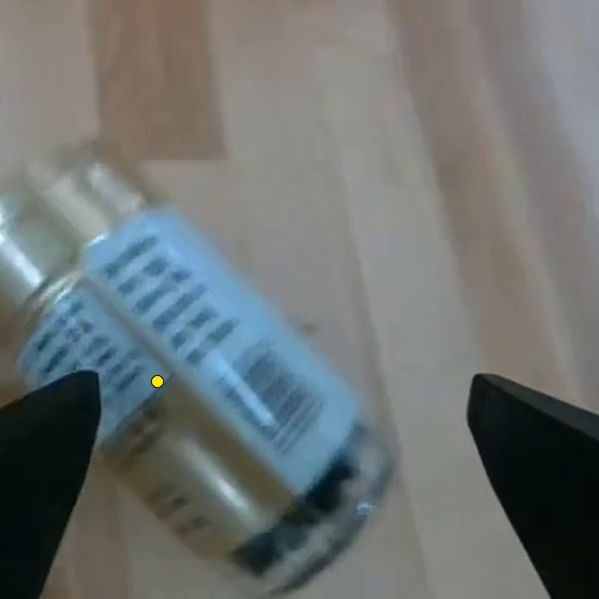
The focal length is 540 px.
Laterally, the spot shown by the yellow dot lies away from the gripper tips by 28 mm left.
